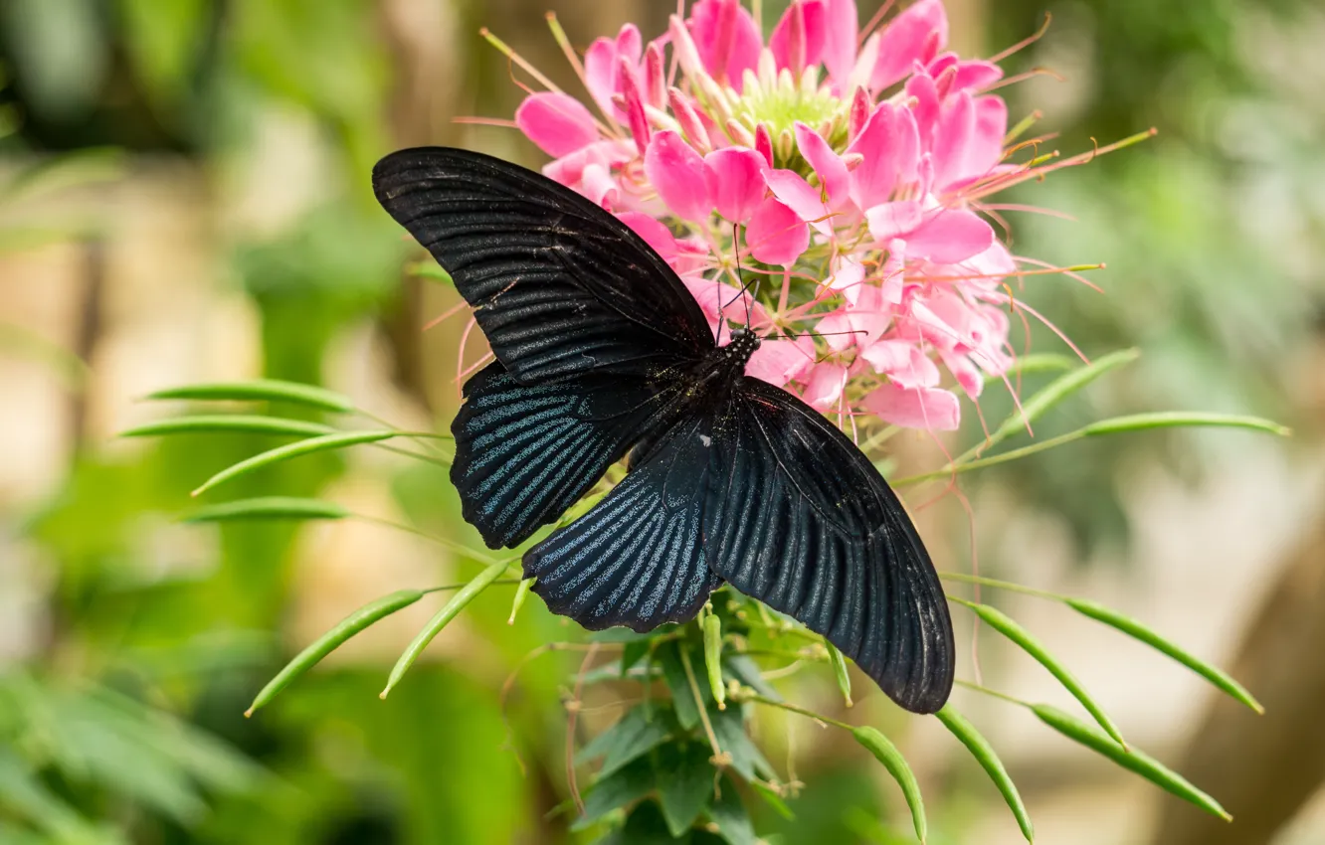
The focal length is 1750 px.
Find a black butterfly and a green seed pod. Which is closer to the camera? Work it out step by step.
Black butterfly: at (670, 425), depth ≈ 29.6 cm
Green seed pod: at (334, 641), depth ≈ 26.2 cm
Depths: 26.2 < 29.6
Closer: green seed pod
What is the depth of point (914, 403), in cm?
29.4
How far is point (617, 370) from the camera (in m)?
0.297
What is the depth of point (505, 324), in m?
0.284
